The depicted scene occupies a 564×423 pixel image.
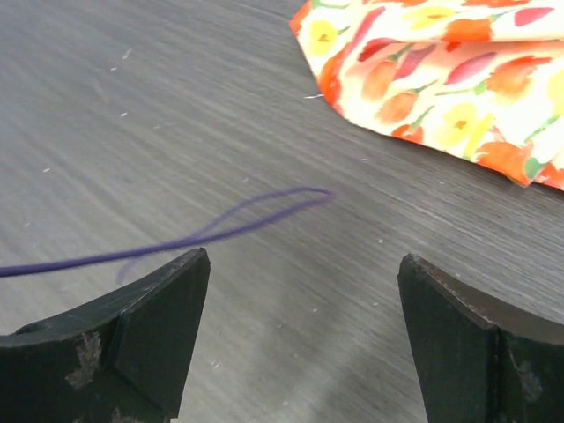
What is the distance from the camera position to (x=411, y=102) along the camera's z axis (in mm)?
228

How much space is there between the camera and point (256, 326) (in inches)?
8.40

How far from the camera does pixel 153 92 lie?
1.023 feet

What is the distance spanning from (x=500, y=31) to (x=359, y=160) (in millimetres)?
101

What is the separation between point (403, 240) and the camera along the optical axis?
0.209 meters

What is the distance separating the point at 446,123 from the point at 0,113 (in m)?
0.373

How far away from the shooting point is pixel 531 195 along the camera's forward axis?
19.8 cm

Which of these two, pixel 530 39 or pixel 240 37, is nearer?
pixel 530 39

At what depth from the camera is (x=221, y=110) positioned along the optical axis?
284 millimetres

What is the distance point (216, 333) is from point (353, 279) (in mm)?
84

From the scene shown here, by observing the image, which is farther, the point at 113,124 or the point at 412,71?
the point at 113,124

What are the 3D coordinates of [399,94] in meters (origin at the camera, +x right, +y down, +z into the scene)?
(0.074, -0.073, 0.234)

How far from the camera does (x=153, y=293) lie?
0.103 meters

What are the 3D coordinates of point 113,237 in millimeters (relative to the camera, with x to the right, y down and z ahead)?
(-113, 18, 265)

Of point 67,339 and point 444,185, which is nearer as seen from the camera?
point 67,339

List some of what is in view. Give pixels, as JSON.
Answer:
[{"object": "strand", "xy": [231, 220]}]

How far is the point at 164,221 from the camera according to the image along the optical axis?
259 mm

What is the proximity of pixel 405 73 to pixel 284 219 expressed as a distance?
0.119 metres
